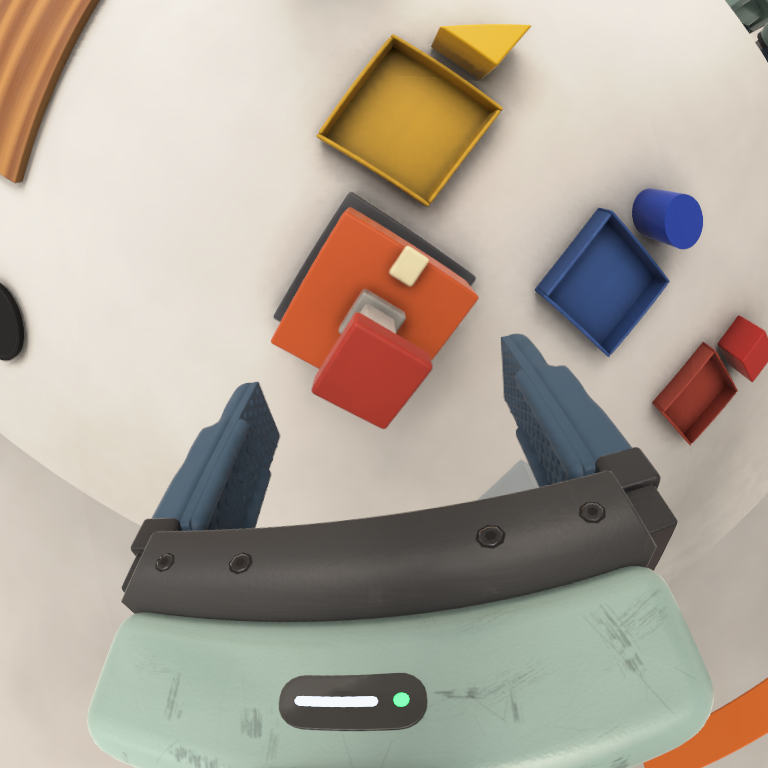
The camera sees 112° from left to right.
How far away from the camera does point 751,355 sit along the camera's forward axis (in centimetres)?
27.6

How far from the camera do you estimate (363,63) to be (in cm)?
20.8

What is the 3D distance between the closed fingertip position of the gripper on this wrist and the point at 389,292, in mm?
94

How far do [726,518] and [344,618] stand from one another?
0.790 m

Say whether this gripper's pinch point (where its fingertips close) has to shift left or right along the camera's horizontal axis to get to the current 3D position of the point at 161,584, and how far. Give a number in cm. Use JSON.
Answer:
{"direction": "left", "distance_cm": 4.1}

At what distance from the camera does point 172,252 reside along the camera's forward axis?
27.1 centimetres

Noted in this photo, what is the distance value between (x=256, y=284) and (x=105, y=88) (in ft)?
0.736

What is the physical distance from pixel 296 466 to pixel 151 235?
0.835 ft

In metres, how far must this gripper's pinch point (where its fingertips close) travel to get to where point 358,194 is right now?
0.174

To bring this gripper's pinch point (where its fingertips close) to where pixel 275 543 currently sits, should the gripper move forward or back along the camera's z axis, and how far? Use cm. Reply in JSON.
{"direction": "back", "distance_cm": 8.9}

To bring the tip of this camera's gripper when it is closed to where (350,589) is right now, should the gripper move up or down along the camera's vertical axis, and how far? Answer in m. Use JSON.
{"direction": "down", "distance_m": 0.029}

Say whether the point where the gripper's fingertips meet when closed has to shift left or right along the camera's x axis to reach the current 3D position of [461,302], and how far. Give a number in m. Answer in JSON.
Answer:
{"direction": "right", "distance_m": 0.048}

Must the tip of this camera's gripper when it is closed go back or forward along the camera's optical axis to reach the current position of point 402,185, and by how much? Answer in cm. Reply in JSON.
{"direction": "forward", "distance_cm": 8.3}

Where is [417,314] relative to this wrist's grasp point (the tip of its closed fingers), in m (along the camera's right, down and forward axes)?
(0.021, -0.044, 0.082)

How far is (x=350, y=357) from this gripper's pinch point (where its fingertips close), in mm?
22

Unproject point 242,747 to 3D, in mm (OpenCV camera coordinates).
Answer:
(-18, 46, 32)

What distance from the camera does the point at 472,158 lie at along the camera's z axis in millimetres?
245

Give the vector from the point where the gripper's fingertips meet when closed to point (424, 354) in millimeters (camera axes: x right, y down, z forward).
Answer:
(18, -15, 20)

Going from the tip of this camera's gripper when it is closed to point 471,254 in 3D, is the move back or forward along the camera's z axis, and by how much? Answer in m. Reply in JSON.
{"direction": "forward", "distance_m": 0.128}

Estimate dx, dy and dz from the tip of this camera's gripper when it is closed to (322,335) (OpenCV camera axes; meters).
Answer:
(-0.038, -0.032, 0.088)
